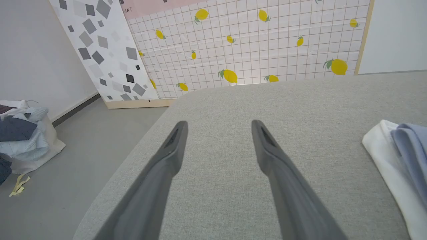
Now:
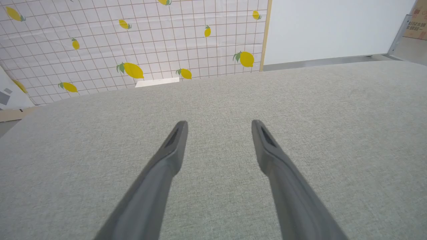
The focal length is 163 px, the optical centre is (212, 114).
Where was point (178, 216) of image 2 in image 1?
[306, 148]
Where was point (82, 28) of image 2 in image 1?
[200, 43]
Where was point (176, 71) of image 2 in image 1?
[265, 77]
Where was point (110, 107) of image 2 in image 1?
[239, 93]
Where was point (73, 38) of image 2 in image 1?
[193, 51]
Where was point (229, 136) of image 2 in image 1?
[337, 113]
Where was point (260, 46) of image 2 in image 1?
[356, 53]
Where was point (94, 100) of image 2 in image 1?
[225, 90]
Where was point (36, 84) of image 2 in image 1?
[162, 83]
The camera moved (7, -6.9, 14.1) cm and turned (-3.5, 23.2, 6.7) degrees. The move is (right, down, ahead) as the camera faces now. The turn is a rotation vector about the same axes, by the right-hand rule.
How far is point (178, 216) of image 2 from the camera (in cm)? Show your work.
Same point in image 1: (306, 148)
Lens distortion: small
With the camera's turn undone = (306, 148) rotated by (3.5, -23.2, -6.7) degrees = (233, 128)
Shift in y = 128 - 216 = -88 px
Pixels from centre = 128 - 114 = 14 px
Depth = (focal length × move down - pixels from centre × move ahead) / shift = (163 × (-6.9) - 14 × 14.1) / (-88) = (-1124.7 - 197.4) / (-88) = -1322.1 / (-88) = 15.0 cm
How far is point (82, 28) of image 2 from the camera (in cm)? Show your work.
Same point in image 1: (200, 43)
Lens distortion: too large to triangulate
Depth ≈ 65.7 cm
